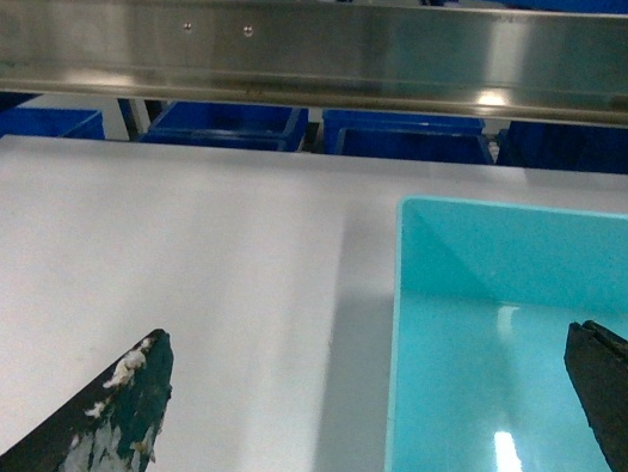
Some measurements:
From the viewpoint of this photo, pixel [484, 310] is 15.3 inches away.
Of pixel [233, 207] and pixel [155, 369], the more remote from the camera is pixel [233, 207].
The depth of pixel [593, 410] is 3.5 inches.
The z-distance from the camera to pixel [139, 399] is 3.3 inches.
Pixel [202, 253] has a depth from the camera of 17.7 inches.
The camera depth at pixel [11, 318] is 15.8 inches.
